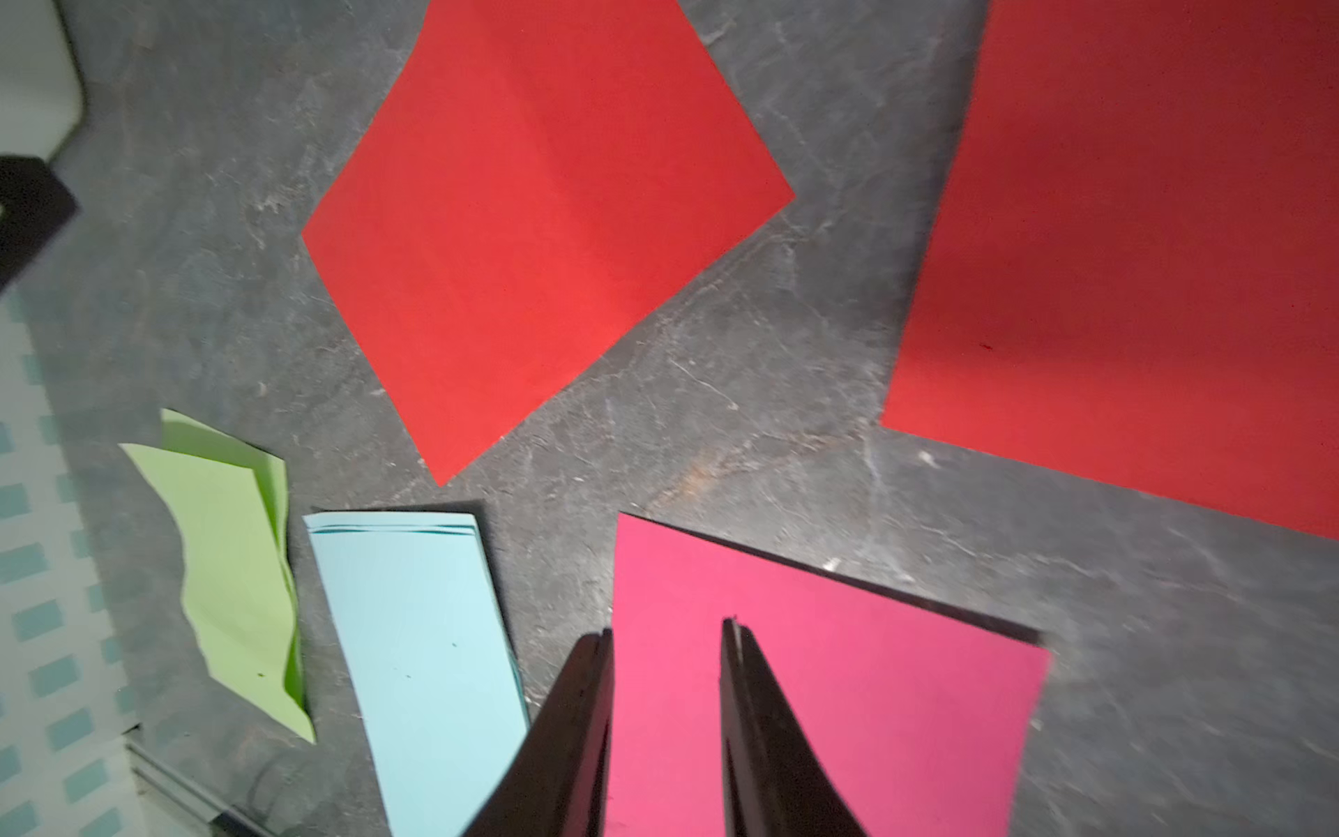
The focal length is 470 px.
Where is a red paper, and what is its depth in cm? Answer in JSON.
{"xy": [560, 169], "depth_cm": 18.4}
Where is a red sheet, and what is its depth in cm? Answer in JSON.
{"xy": [1123, 335], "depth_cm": 12.4}
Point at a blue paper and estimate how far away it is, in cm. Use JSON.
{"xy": [402, 565], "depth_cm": 26.3}
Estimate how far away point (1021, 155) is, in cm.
12.6
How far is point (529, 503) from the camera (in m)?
0.220
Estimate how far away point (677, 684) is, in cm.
20.2
